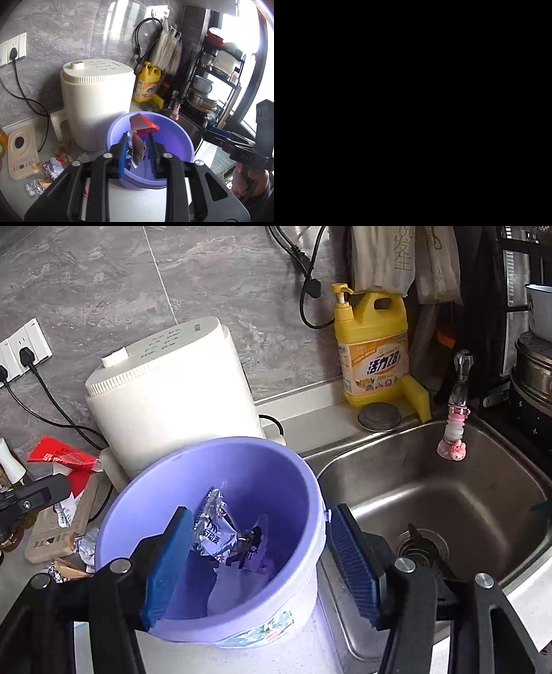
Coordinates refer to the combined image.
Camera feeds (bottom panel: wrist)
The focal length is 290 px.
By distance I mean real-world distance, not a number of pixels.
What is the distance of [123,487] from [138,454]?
158 mm

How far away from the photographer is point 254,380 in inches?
21.47

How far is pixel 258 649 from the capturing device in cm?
25.8

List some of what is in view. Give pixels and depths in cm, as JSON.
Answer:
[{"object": "purple bucket", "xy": [288, 469], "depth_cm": 24.5}, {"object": "steel sink", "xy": [449, 488], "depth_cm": 51.4}, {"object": "silver foil packet", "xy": [215, 528], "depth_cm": 28.9}, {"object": "yellow soap bottle", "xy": [373, 346], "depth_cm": 46.6}]

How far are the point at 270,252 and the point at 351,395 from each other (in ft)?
0.990

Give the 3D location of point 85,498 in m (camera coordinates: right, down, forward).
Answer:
(-0.382, 0.104, 0.487)

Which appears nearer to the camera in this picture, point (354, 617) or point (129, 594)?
point (129, 594)

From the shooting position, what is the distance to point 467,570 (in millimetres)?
393

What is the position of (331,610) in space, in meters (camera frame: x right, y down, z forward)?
(0.062, 0.174, 0.275)

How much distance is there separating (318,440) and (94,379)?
375 millimetres

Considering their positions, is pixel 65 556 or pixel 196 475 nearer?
pixel 196 475

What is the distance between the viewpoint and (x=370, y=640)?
23.6cm

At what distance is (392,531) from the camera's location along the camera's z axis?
1.665ft

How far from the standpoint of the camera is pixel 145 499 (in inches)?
10.56

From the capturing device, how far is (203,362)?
285mm

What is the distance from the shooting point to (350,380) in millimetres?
511

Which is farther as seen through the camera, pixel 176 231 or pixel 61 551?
pixel 61 551

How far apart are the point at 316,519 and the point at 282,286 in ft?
1.399
